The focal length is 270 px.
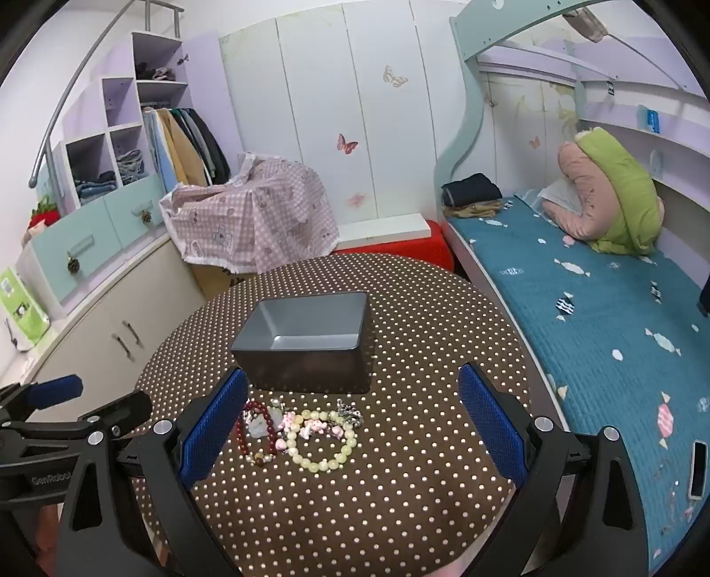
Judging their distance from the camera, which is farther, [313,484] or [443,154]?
[443,154]

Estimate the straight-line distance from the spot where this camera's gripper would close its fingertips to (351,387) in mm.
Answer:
156

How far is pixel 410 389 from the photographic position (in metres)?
0.270

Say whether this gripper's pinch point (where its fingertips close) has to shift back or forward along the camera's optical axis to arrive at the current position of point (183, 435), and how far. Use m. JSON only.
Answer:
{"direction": "back", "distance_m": 0.065}

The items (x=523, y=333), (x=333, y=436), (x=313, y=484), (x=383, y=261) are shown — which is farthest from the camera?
(x=523, y=333)

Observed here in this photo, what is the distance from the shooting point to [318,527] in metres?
0.163

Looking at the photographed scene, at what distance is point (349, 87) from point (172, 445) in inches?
67.42

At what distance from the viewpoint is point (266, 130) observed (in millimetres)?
1392

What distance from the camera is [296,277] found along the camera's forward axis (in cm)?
52.9

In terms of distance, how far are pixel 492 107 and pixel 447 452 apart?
5.897 ft

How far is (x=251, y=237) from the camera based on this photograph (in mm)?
964

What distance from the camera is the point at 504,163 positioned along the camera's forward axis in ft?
4.574

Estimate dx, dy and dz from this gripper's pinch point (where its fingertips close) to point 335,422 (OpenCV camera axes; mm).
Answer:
(-15, 88, 120)

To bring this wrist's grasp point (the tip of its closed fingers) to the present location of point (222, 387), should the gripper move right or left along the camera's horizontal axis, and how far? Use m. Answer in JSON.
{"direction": "left", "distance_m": 0.049}

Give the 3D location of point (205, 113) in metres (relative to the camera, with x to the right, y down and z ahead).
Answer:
(-0.884, -1.112, 1.233)

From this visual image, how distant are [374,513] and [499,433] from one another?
16.7 centimetres

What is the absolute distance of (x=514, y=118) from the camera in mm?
1211

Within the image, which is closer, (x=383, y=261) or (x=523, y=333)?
(x=383, y=261)

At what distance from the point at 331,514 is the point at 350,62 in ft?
5.901

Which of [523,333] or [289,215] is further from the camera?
[289,215]

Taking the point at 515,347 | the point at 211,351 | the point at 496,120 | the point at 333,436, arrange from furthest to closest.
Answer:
the point at 496,120, the point at 211,351, the point at 515,347, the point at 333,436

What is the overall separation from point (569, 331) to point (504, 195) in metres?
1.268

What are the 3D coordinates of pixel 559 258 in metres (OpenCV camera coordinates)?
(0.867, -0.153, 0.885)

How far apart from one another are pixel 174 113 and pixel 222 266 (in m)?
0.942

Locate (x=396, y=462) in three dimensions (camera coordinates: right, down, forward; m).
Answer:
(0.041, 0.146, 0.206)

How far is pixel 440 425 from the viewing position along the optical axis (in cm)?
22.6

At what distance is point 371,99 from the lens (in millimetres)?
1281
